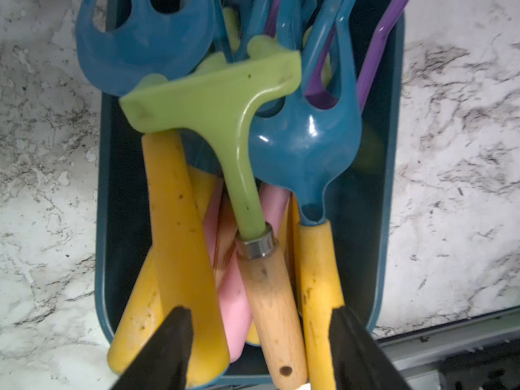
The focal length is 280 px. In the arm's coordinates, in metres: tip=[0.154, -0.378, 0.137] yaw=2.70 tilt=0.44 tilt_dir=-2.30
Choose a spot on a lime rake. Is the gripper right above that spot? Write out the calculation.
Lime rake: pixel (222, 106)
Spot straight below the gripper: (246, 275)
Offset right in the image ≈ -0.010 m
Offset up in the image ≈ 0.070 m
Image right, in the arm's axes = (cos(yaw), sin(yaw)) = (cos(2.70), sin(2.70)) = (-0.904, 0.427)
Image up, in the arm's axes = (-sin(yaw), cos(yaw)) = (-0.427, -0.904)
Move = offset right · image right + offset up · image up = -0.010 · (-0.904, 0.427) + 0.070 · (-0.427, -0.904) = (-0.021, -0.068) m
Target = tip + move = (0.154, -0.378) + (-0.021, -0.068) = (0.133, -0.446) m
Distance to move = √((-0.021)² + (-0.068)²) = 0.071 m
Lined up (within 0.02 m)? 0.071 ≥ 0.02, so no
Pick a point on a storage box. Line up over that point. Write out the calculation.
Storage box: pixel (360, 244)
Spot straight below the gripper: (246, 275)
Offset right in the image ≈ 0.076 m
Offset up in the image ≈ -0.004 m
Image right, in the arm's axes = (cos(yaw), sin(yaw)) = (cos(2.70), sin(2.70)) = (-0.904, 0.427)
Image up, in the arm's axes = (-sin(yaw), cos(yaw)) = (-0.427, -0.904)
Move = offset right · image right + offset up · image up = 0.076 · (-0.904, 0.427) + (-0.004) · (-0.427, -0.904) = (-0.067, 0.036) m
Target = tip + move = (0.154, -0.378) + (-0.067, 0.036) = (0.087, -0.342) m
Distance to move = √((-0.067)² + 0.036²) = 0.076 m
Lined up to begin with (within 0.02 m)? 0.076 ≥ 0.02, so no
